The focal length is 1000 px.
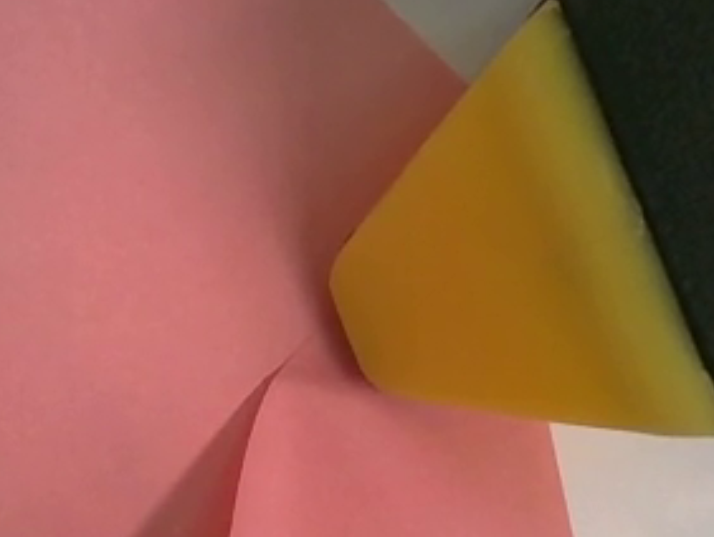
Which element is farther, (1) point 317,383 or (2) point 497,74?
(1) point 317,383

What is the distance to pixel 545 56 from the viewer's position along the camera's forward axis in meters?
0.080

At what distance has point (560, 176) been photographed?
0.265 ft

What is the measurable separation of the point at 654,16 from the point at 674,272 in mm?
18

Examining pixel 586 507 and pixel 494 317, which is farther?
pixel 586 507

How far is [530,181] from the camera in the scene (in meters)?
0.083

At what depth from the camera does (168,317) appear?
104 mm

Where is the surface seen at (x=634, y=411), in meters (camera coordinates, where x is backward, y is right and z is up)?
(-0.081, 0.021, -0.011)

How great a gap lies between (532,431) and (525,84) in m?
0.050

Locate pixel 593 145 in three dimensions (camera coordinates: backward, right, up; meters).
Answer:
(-0.079, 0.017, 0.009)

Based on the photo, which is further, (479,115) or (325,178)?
(325,178)

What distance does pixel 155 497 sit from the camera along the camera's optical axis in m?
0.097

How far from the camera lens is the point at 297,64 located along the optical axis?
0.120m

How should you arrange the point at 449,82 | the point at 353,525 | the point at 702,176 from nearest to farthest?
the point at 702,176 → the point at 353,525 → the point at 449,82

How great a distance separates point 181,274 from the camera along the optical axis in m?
0.106

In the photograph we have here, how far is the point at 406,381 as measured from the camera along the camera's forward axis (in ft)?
0.339

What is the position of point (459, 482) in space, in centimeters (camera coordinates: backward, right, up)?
(-11.2, 1.1, -2.4)

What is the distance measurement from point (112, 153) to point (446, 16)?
0.048m

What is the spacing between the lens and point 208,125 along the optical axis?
113mm

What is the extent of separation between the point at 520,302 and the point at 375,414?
0.029 meters

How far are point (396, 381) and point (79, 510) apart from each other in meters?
0.035

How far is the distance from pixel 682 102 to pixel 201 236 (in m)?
0.051

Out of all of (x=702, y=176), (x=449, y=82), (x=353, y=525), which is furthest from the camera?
(x=449, y=82)
